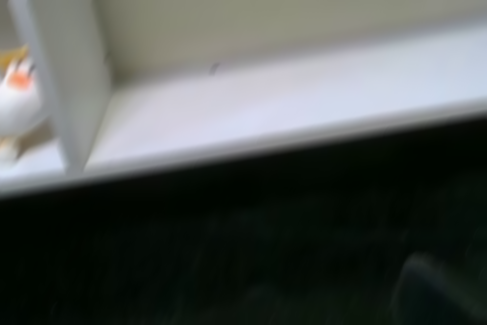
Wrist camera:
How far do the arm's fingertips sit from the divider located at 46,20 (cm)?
approx. 24.2 cm
